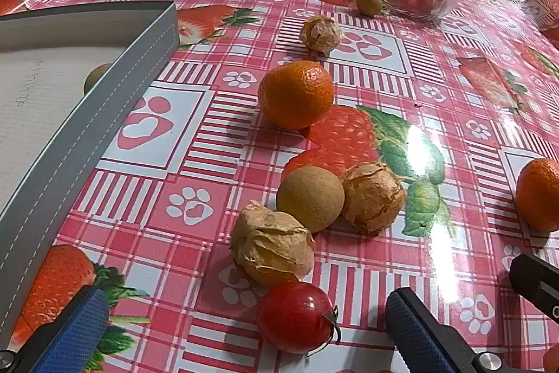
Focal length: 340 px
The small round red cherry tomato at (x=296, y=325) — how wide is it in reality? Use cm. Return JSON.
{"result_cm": 2.3}
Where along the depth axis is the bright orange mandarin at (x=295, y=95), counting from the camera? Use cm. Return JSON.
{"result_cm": 14.4}
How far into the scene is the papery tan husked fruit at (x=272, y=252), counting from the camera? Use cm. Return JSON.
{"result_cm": 10.1}
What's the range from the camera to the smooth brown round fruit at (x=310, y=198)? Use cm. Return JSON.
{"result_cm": 11.7}
